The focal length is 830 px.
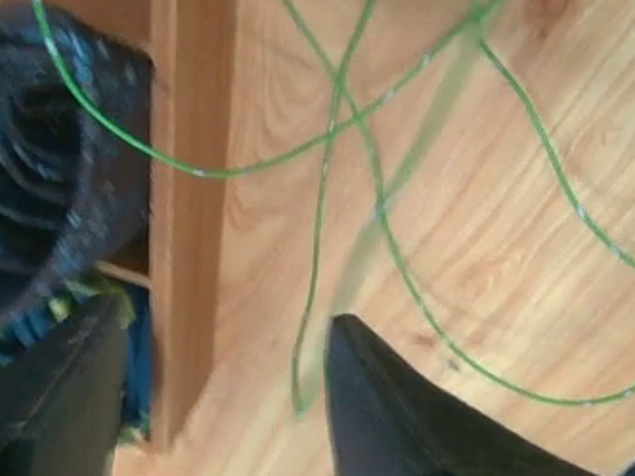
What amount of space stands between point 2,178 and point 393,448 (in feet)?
0.715

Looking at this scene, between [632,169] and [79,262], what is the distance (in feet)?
0.538

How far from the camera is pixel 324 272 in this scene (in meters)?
0.309

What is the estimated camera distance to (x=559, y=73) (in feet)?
0.797

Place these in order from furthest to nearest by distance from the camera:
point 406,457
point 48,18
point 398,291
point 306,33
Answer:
point 398,291
point 306,33
point 48,18
point 406,457

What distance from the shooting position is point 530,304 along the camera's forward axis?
0.952 feet

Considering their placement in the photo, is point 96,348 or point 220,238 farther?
point 220,238

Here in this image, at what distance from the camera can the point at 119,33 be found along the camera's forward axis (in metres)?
0.228

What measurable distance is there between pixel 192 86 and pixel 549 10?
4.02 inches

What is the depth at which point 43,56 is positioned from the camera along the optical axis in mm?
225

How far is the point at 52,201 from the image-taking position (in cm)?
27.0

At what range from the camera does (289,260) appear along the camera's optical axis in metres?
0.310

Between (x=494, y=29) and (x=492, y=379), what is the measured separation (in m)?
0.133

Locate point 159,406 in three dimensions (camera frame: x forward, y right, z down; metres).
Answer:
(0.297, -0.058, 0.061)

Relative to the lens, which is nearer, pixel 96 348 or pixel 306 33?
pixel 96 348

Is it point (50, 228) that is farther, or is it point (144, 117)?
point (50, 228)

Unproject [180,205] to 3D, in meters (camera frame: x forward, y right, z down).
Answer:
(0.256, -0.044, -0.010)

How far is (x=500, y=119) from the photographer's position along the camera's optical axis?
256 mm

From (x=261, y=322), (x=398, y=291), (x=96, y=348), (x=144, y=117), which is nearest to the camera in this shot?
(x=96, y=348)

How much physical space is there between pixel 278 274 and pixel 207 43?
104 millimetres

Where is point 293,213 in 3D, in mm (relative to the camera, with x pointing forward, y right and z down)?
(298, -10, -9)

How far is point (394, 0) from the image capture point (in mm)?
244

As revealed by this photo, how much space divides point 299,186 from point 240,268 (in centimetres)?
4.8
